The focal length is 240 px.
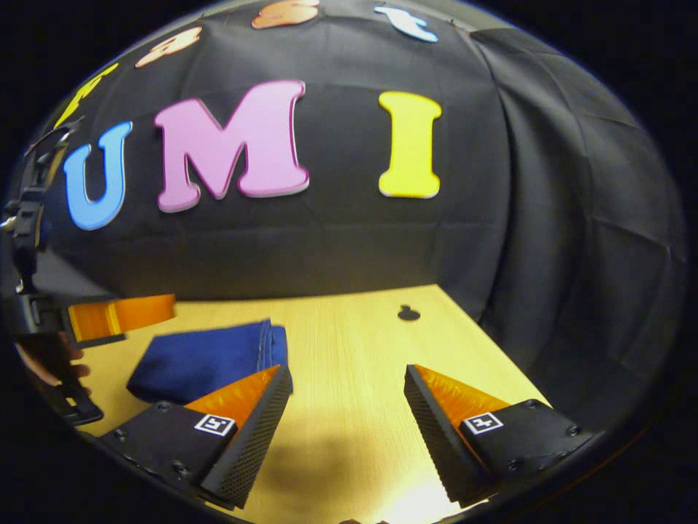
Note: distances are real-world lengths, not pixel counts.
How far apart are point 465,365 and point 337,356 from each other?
0.827 ft

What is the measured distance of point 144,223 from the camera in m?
0.41

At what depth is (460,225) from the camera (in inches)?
22.68

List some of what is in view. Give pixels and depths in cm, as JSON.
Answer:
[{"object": "jeans", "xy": [203, 360], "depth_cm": 33.0}]

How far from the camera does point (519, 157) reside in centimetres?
49.7

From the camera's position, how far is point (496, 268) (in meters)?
0.66

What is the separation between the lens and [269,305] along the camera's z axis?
579 mm

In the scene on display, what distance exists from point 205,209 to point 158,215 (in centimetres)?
13.9

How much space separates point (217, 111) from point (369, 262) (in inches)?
21.99

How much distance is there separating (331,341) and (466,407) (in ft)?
1.32

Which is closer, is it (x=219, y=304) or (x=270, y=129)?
(x=270, y=129)

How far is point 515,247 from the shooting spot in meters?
0.59

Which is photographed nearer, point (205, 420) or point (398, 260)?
point (205, 420)

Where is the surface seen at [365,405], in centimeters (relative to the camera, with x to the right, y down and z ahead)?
(2.9, 25.5, 30.3)

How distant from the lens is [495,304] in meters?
0.68

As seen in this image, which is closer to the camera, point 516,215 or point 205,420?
point 205,420

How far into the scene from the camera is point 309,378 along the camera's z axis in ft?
1.18

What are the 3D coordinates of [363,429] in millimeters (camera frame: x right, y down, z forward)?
(24, 277, 256)
